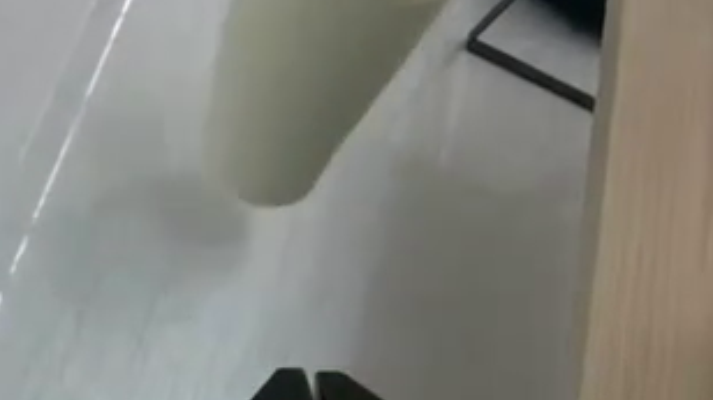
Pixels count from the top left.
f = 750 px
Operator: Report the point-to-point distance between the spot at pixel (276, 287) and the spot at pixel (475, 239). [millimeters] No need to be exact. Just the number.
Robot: 134
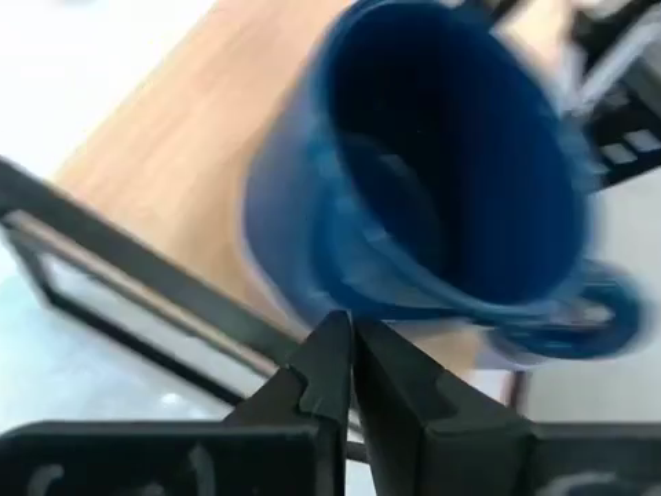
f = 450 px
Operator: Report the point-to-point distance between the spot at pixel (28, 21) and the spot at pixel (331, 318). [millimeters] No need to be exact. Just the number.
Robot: 361
